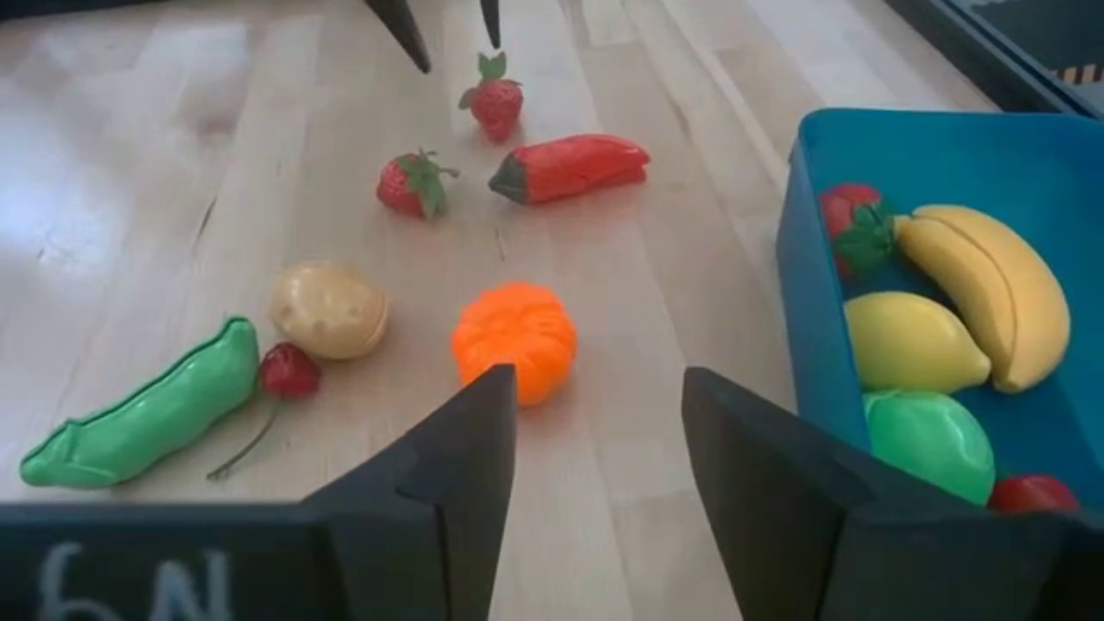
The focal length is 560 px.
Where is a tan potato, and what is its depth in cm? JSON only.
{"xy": [328, 309], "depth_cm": 23.5}
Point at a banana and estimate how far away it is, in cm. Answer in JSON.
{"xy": [997, 282], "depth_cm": 22.7}
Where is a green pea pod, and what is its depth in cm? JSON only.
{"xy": [100, 449], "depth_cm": 21.1}
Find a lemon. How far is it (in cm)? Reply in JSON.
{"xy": [918, 354], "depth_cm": 20.2}
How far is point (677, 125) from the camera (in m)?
0.347
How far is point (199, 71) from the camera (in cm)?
41.6
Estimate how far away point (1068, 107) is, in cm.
30.9
